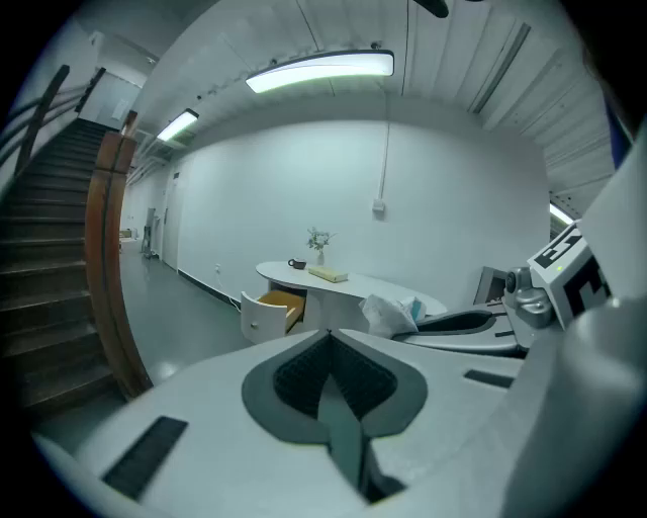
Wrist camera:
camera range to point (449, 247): 103.9 cm
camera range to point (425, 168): 104.9 cm
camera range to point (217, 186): 164.4 cm
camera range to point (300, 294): 90.9 cm
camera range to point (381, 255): 118.9 cm
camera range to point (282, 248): 142.0 cm
